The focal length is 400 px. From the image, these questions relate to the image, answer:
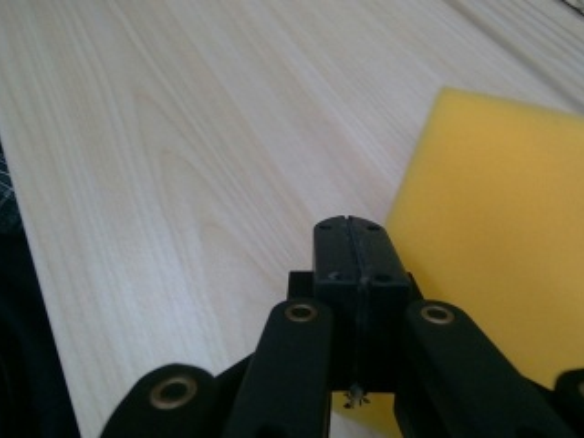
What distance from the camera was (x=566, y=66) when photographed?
0.529 ft

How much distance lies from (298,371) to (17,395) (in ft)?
0.683

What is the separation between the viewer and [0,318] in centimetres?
21.4

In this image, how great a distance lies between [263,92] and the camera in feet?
0.609

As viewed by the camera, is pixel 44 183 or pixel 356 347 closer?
pixel 356 347

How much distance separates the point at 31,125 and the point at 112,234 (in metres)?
0.086

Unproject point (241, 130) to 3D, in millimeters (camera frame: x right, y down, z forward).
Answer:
(-22, -40, 179)

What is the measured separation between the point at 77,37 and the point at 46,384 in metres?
0.188

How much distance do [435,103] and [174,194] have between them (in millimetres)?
116

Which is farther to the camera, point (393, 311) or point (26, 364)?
point (26, 364)

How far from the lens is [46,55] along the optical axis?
0.226m

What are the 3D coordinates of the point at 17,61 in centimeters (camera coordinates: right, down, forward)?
(-15.5, -8.9, 22.9)

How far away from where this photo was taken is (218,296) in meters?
0.149

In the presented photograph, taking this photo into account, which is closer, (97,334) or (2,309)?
(97,334)

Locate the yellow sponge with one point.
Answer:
(531, 247)

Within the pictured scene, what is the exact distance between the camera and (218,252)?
0.157 m

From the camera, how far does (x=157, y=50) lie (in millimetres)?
210

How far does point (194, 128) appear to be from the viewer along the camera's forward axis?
7.24 inches
